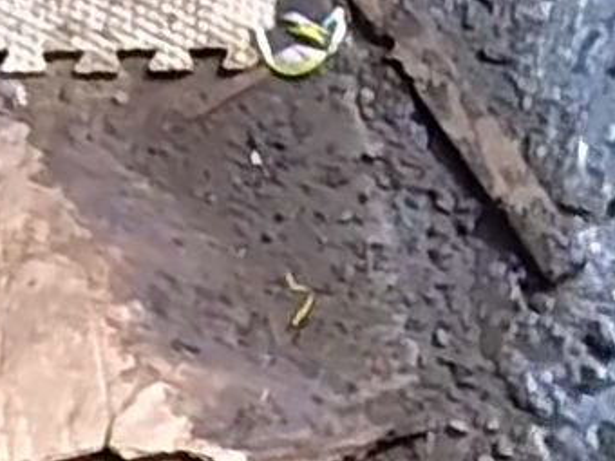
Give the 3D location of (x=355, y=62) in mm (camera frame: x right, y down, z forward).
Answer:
(40, -140, 1072)

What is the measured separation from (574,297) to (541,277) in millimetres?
29

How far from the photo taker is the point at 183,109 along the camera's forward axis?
3.501ft

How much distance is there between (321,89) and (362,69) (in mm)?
39

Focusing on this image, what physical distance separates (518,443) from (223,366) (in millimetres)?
222

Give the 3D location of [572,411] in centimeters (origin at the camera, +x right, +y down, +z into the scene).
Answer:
(19.4, 13.3, 93.6)

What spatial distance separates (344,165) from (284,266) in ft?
0.321

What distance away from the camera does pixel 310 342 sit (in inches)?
38.26

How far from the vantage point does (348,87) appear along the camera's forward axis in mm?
1062

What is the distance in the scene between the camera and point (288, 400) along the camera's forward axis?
0.942 metres

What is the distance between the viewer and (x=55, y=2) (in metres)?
1.120

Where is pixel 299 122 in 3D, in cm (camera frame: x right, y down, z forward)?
(-0.6, -8.8, 105.4)

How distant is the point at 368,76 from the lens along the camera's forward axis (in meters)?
1.064

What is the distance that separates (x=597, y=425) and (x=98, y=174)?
0.433 metres

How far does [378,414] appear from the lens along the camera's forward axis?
942 mm

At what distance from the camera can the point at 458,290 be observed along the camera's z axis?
3.227 ft

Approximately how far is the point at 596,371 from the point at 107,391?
1.162ft

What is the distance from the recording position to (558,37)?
1.065m
